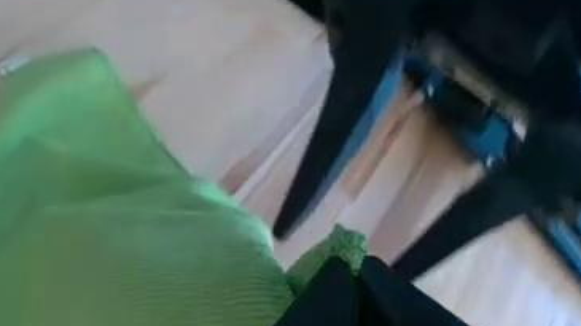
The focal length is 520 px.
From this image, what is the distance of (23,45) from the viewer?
0.356 m

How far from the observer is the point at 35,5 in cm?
37.0

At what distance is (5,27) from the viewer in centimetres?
35.3

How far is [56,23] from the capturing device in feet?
1.228

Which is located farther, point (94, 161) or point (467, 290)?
point (467, 290)

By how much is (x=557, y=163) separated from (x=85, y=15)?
0.344 m

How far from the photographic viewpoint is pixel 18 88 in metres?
0.344

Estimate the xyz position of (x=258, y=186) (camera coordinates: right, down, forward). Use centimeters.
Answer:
(-2.6, 2.0, 42.2)

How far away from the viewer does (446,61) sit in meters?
0.176

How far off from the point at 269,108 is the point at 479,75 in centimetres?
29.5

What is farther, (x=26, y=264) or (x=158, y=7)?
(x=158, y=7)

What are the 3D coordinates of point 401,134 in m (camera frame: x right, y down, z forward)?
(0.116, -0.029, 0.539)

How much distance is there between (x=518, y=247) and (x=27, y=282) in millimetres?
507

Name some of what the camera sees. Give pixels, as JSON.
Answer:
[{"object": "towel", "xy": [338, 247]}]

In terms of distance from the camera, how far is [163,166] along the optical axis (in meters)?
0.376

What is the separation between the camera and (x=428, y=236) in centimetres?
17.9

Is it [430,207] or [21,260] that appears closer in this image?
[21,260]

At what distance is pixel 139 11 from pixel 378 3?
0.293 meters
